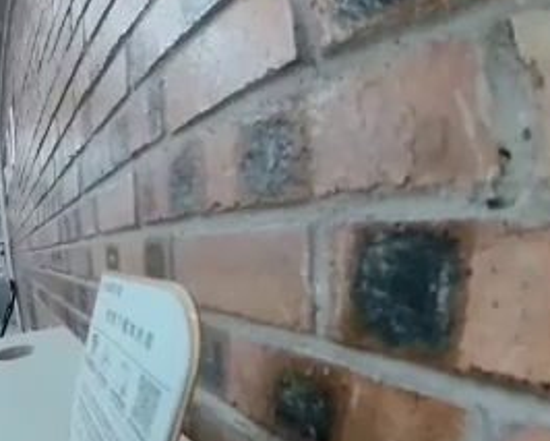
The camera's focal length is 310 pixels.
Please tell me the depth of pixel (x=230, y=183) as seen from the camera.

17.9 centimetres

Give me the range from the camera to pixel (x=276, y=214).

15.8 centimetres

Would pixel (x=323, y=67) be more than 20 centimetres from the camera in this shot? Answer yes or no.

No

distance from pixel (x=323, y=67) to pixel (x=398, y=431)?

14.6 centimetres

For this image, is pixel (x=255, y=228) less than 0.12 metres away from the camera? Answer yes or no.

No

